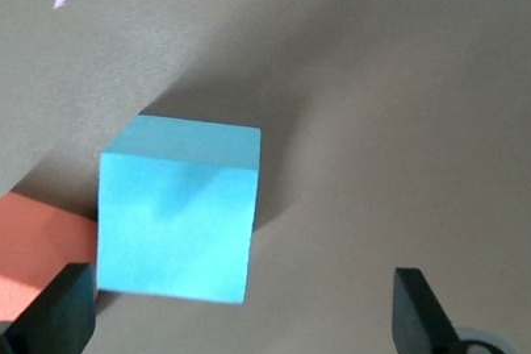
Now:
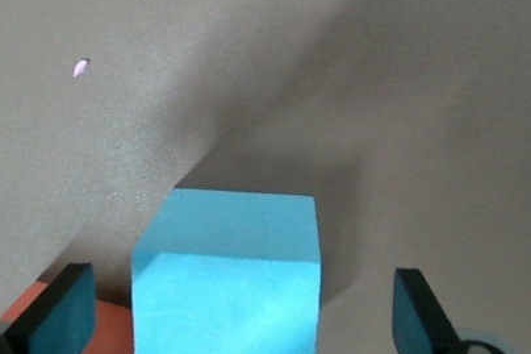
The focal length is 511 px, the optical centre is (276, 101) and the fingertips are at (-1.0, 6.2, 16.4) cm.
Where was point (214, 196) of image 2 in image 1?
[174, 123]
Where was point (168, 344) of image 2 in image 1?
[128, 234]
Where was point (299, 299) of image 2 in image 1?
[238, 201]
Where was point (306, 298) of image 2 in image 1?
[245, 200]
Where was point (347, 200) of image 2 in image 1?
[290, 134]
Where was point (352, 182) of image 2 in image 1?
[297, 119]
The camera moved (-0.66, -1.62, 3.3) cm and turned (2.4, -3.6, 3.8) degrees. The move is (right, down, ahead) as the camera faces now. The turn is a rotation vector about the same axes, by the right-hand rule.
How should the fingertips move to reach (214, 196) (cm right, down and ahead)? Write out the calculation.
Match in image 1: (174, 123)
Lens distortion: small
Without the rotation = (174, 123) rotated by (-2.4, 3.6, -3.8) degrees = (209, 150)
Parallax in y = 150 - 196 = -46 px
Pixels from centre = 150 - 101 = 49 px
Depth = (focal length × move down - pixels from centre × move ahead) / parallax = (511 × (-1.62) - 49 × 3.3) / (-46) = (-827.82 - 161.7) / (-46) = -989.52 / (-46) = 21.5 cm
Right of the camera = (x - centre x) × depth / focal length = (214 - 276) × 21.5 / 511 = -2.6 cm
Down from the camera = (y - centre y) × depth / focal length = (196 - 101) × 21.5 / 511 = 4.0 cm
From the fingertips = (right, down, depth) - fingertips = (-2.6, 4.0, 21.5) - (-1.0, 6.2, 16.4) = (-1.6, -2.2, 5.1) cm
Would the fingertips close on that exact spot? no
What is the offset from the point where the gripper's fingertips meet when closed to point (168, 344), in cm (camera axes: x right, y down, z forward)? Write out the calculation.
Match in image 1: (128, 234)
Lens distortion: small
Without the rotation = (128, 234) rotated by (-2.4, 3.6, -3.8) degrees = (170, 263)
Parallax in y = 263 - 344 = -81 px
Pixels from centre = 263 - 101 = 162 px
Depth = (focal length × move down - pixels from centre × move ahead) / parallax = (511 × (-1.62) - 162 × 3.3) / (-81) = (-827.82 - 534.6) / (-81) = -1362.42 / (-81) = 16.8 cm
Right of the camera = (x - centre x) × depth / focal length = (168 - 276) × 16.8 / 511 = -3.6 cm
Down from the camera = (y - centre y) × depth / focal length = (344 - 101) × 16.8 / 511 = 8.0 cm
From the fingertips = (right, down, depth) - fingertips = (-3.6, 8.0, 16.8) - (-1.0, 6.2, 16.4) = (-2.6, 1.8, 0.4) cm
Would the fingertips close on that exact spot? maybe
